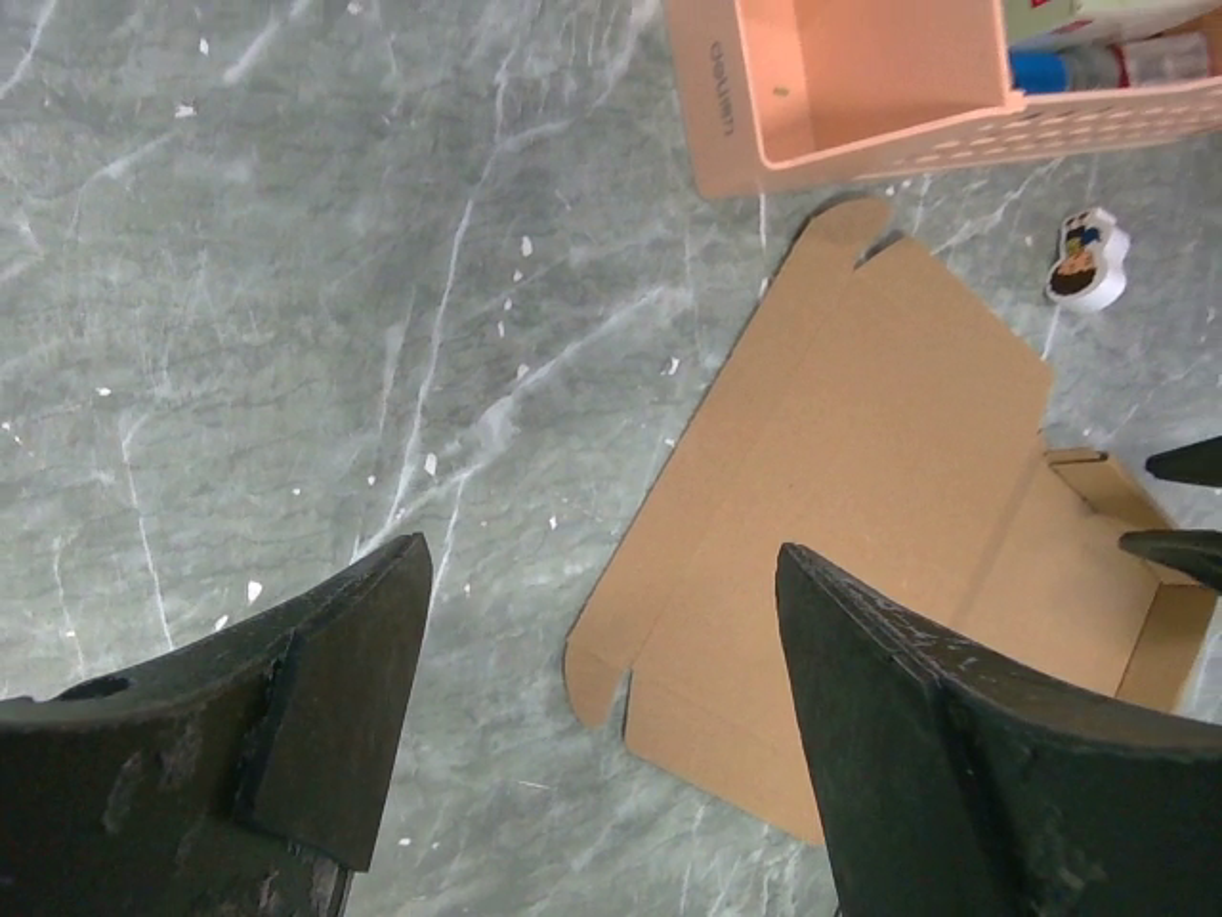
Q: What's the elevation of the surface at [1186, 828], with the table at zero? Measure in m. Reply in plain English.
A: Its height is 0.226 metres.
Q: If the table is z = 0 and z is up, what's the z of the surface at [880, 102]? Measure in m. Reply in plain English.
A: Its height is 0.039 metres.
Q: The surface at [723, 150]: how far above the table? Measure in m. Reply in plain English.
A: Its height is 0.021 metres.
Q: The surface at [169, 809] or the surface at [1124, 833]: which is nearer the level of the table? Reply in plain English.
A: It's the surface at [169, 809].
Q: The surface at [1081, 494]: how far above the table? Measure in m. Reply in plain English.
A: Its height is 0.000 metres.
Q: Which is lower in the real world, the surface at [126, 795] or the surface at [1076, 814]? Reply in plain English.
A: The surface at [126, 795] is lower.
